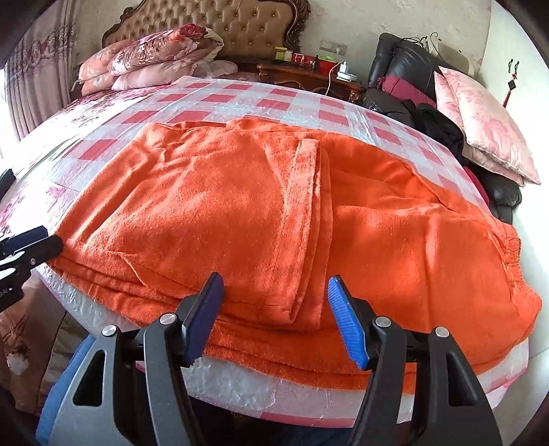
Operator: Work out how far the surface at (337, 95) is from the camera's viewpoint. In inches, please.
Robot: 36.0 in
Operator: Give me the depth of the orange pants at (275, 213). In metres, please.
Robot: 0.145 m
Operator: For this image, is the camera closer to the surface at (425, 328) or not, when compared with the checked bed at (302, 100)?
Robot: Yes
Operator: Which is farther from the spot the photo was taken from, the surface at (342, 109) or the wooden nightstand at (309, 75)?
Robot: The wooden nightstand at (309, 75)
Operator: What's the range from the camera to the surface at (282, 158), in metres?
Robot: 0.184 m
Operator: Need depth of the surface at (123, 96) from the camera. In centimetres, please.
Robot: 78.6 cm
